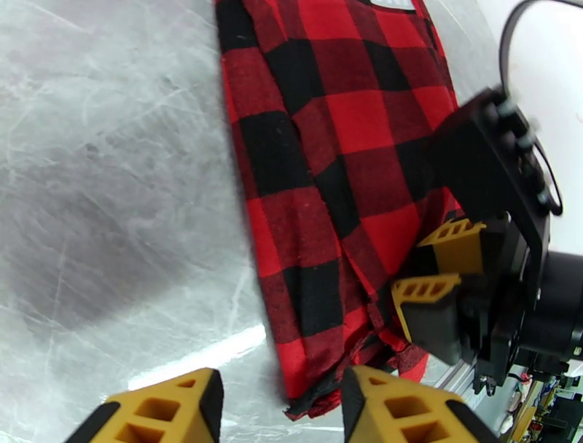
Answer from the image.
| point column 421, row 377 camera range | 23 cm |
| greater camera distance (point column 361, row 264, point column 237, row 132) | Point column 361, row 264 |
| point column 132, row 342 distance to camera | 13 cm |
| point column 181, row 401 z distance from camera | 7 cm |
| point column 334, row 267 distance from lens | 16 cm |
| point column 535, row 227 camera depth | 9 cm |
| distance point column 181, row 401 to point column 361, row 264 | 13 cm |
